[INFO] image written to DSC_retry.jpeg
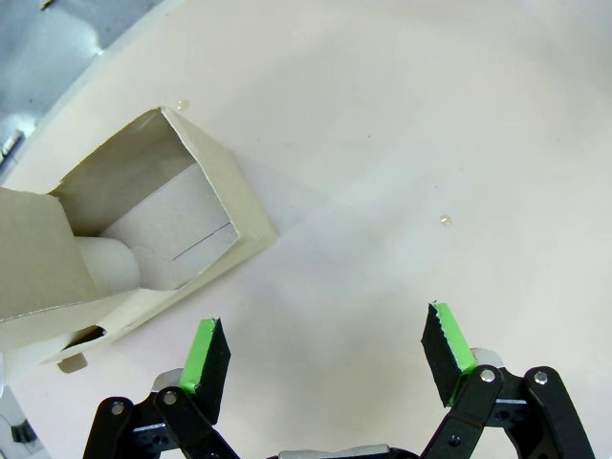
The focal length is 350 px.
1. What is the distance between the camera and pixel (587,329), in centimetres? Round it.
21cm
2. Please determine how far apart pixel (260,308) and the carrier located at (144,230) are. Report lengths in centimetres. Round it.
11cm
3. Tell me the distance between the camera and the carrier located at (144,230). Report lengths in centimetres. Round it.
26cm
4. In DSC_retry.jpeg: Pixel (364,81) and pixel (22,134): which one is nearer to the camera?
pixel (364,81)
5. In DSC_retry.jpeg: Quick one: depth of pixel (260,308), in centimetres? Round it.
25cm
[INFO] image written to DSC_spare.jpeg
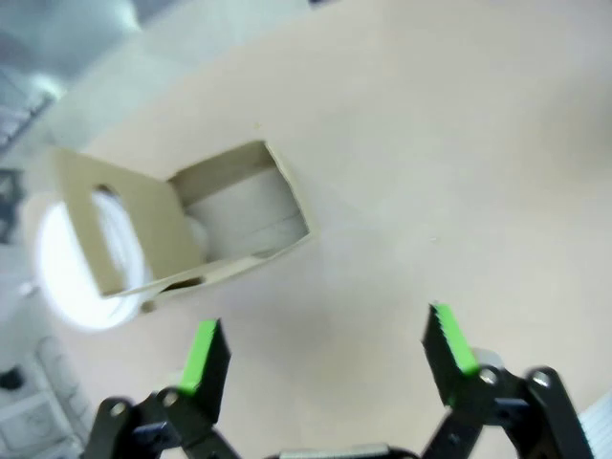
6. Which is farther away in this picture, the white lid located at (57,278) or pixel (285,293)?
pixel (285,293)
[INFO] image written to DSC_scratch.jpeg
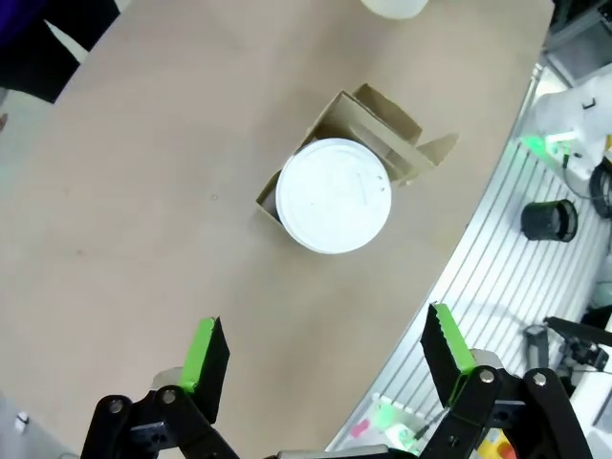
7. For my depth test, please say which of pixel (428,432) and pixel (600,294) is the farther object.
pixel (600,294)
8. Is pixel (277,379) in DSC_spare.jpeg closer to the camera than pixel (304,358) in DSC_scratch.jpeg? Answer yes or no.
yes
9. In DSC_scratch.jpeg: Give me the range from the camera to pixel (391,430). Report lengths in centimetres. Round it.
57cm
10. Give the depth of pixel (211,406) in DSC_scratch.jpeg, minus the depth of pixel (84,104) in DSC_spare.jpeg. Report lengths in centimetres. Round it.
-137cm
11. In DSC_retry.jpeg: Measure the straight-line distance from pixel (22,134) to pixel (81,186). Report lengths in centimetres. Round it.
201cm
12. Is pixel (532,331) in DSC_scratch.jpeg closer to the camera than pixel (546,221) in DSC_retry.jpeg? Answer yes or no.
no
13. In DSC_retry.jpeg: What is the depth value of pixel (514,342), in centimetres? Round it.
22cm
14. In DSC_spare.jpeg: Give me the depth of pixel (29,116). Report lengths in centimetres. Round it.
154cm
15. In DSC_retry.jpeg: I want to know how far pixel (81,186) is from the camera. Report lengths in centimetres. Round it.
19cm
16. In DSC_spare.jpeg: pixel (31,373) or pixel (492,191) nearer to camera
pixel (492,191)
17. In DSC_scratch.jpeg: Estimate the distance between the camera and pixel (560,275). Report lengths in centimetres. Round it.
65cm
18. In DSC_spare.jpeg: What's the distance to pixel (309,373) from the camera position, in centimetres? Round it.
35cm
